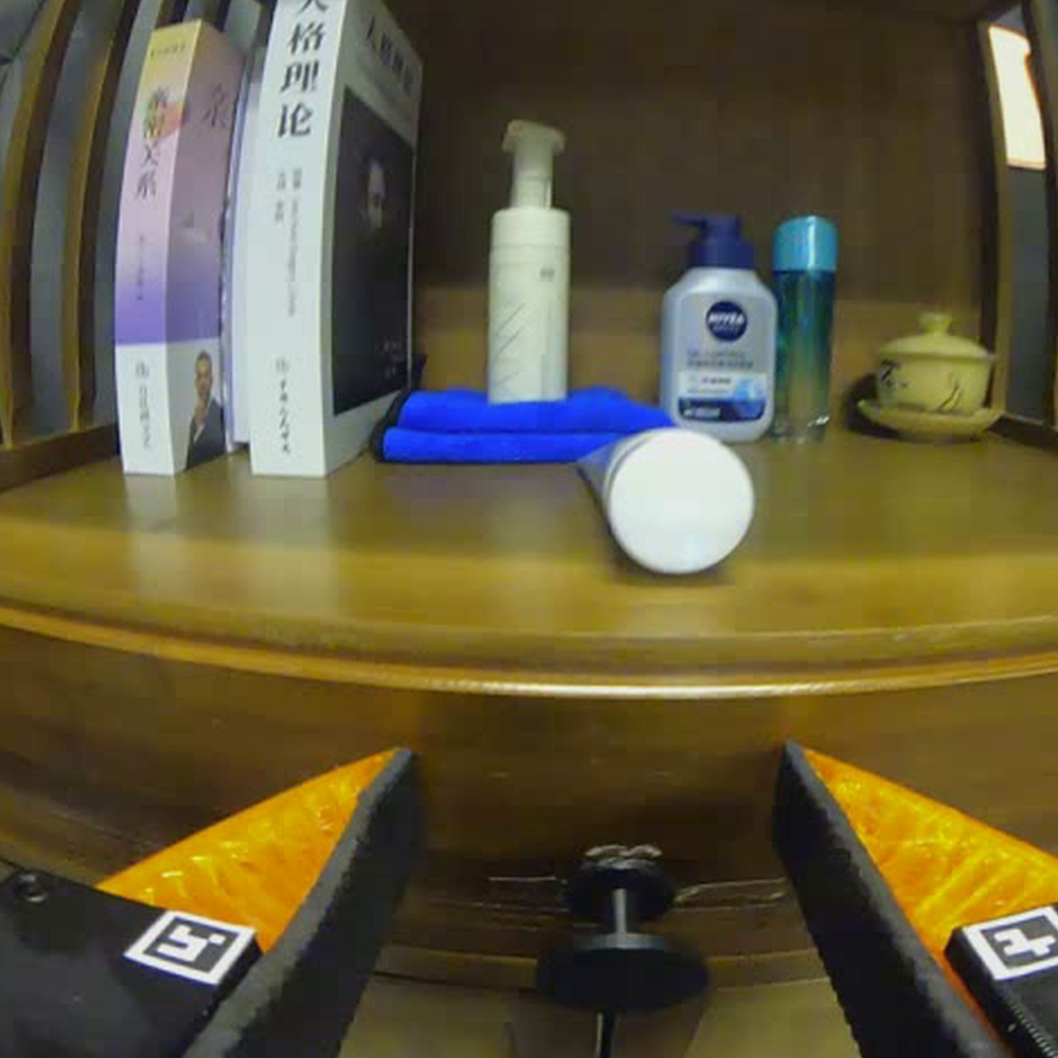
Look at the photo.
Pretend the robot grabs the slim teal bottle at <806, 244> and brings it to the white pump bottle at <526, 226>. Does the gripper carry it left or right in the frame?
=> Left.
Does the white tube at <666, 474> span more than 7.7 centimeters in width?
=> Nope.
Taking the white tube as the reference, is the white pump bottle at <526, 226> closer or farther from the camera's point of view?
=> Farther.
